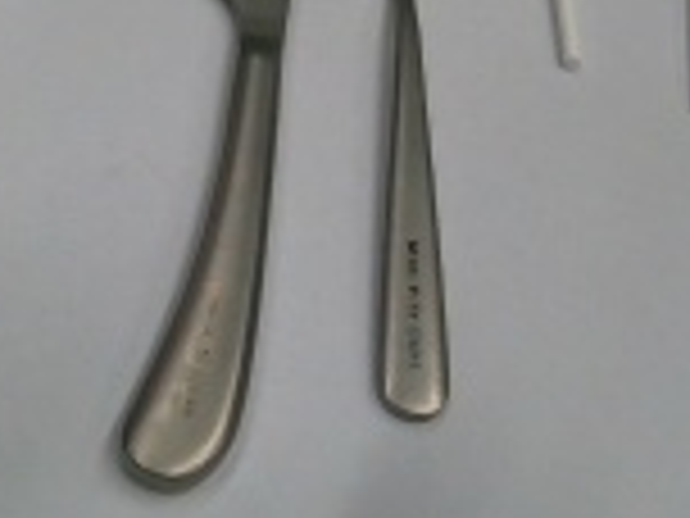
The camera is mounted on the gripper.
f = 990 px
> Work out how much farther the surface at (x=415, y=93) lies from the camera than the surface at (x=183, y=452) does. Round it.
3 inches
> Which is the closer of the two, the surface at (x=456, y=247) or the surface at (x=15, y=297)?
the surface at (x=15, y=297)
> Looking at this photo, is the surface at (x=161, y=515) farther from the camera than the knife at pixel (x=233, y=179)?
no
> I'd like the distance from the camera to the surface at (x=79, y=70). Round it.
9 inches
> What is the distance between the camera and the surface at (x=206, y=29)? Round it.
9 inches
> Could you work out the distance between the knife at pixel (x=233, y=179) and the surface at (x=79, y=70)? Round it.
2 inches
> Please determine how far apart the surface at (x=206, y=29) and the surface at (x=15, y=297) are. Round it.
4 inches
